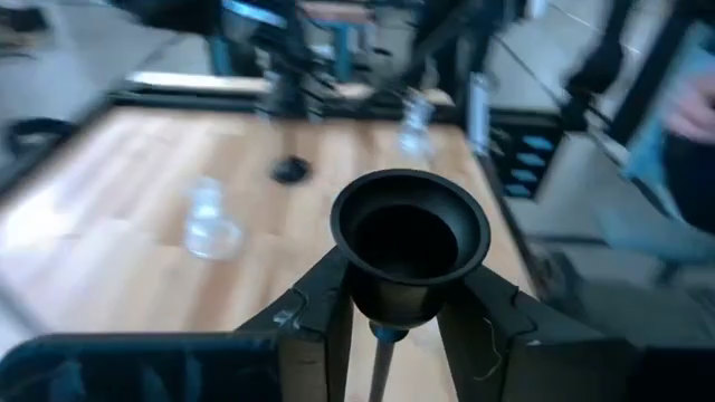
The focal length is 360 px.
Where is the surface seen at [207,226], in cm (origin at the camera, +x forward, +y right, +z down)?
(45.4, -19.2, 2.8)

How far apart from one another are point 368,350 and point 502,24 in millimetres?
601

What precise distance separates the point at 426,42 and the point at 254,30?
0.424m

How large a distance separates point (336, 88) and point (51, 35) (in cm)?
439.5

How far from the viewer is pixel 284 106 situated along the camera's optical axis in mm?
752

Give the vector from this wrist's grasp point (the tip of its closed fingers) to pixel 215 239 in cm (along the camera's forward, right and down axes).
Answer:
(35.5, -19.7, 2.7)

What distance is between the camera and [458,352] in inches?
3.24

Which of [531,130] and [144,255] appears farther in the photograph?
[531,130]

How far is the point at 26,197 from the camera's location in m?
0.520

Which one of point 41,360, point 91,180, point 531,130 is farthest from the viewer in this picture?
point 531,130

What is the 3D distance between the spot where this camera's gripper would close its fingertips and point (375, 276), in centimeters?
3.4

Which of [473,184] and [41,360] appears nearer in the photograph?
[41,360]

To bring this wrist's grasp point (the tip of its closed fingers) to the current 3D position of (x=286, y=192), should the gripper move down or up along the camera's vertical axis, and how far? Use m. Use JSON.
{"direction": "up", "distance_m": 0.037}

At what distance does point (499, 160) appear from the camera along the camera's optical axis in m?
0.811

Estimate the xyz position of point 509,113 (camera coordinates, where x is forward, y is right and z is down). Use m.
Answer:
(0.795, 0.331, -0.200)

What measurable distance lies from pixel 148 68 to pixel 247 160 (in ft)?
10.648

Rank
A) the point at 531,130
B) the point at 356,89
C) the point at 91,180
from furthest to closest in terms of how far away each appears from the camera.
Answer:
the point at 356,89 > the point at 531,130 > the point at 91,180

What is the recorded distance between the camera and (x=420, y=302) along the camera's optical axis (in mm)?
82

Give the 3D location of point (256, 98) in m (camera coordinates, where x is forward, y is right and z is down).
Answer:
(0.794, -0.228, -0.231)

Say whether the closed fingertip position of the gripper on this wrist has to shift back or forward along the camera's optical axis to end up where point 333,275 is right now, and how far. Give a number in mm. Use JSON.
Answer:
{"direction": "back", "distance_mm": 27}

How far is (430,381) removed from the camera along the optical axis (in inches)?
14.05

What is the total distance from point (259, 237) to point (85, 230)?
231 mm

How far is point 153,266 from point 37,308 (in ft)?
0.379

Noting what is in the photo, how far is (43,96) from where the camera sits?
265.7cm

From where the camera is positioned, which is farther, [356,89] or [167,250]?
[356,89]

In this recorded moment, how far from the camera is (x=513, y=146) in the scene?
790 millimetres

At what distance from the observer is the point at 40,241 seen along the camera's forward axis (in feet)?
1.503
